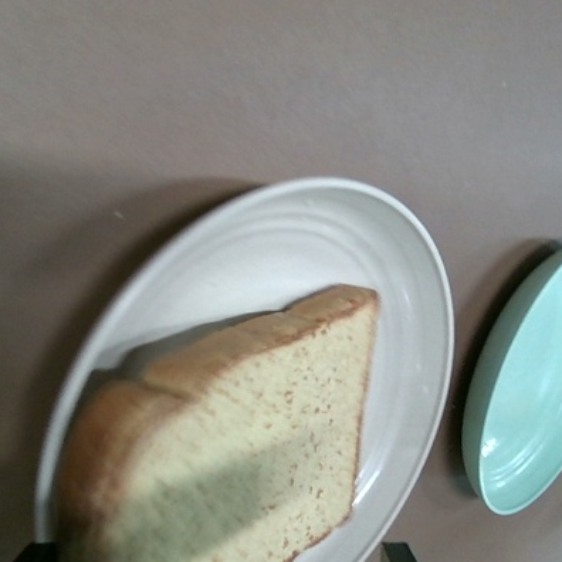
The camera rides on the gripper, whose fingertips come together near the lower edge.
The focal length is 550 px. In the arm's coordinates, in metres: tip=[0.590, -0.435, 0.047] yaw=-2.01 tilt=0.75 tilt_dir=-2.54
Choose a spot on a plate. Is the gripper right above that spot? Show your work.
Plate: at (395, 271)
Where the gripper would land: (196, 528)
Offset right in the image ~ 0.127 m
Offset up in the image ~ 0.051 m
Image right, in the arm's axes = (cos(yaw), sin(yaw)) = (cos(-2.01), sin(-2.01)) = (-0.425, -0.905)
Image up, in the arm's axes = (-sin(yaw), cos(yaw)) = (0.905, -0.425)
Move = offset right * image right + offset up * image up = 0.127 * (-0.425, -0.905) + 0.051 * (0.905, -0.425) = (-0.008, -0.137) m
Goal = tip + move = (0.590, -0.435) + (-0.008, -0.137) = (0.582, -0.572) m
Distance to move = sqrt((-0.008)**2 + (-0.137)**2) = 0.137 m
Lined up (within 0.02 m)? 0.137 >= 0.02, so no
